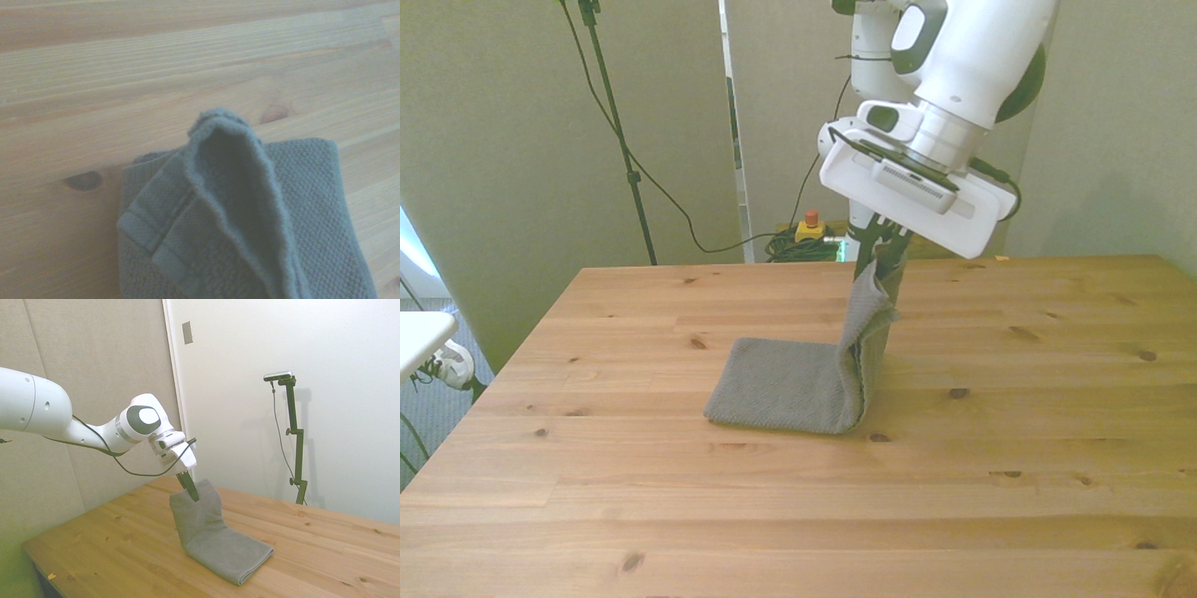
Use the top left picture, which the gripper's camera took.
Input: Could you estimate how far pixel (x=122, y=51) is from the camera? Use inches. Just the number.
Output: 12.6
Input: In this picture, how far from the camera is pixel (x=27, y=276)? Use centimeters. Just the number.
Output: 25.4
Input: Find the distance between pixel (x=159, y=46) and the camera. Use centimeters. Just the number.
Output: 33.6
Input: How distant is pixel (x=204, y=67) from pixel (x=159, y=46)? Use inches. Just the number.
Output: 1.8
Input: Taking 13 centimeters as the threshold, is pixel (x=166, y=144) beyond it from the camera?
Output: yes
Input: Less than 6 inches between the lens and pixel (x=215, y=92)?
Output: no
